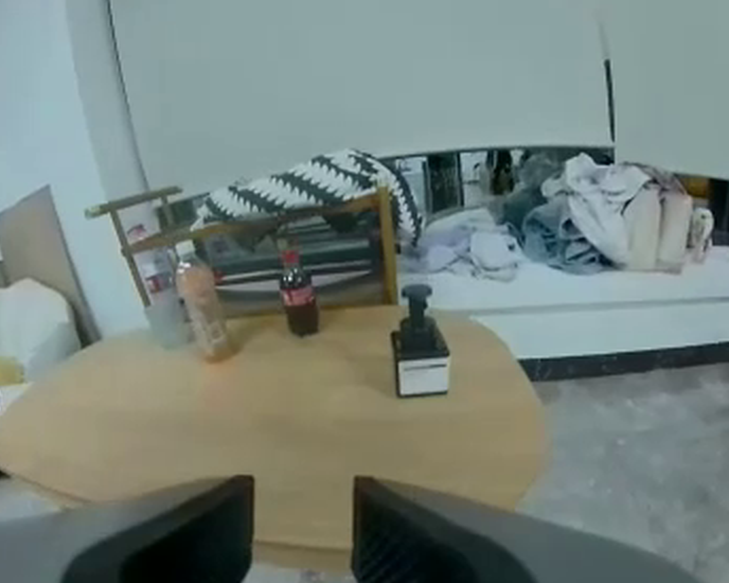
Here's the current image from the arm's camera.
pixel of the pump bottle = 422,350
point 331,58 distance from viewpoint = 92.3 cm
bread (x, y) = can't see any bread
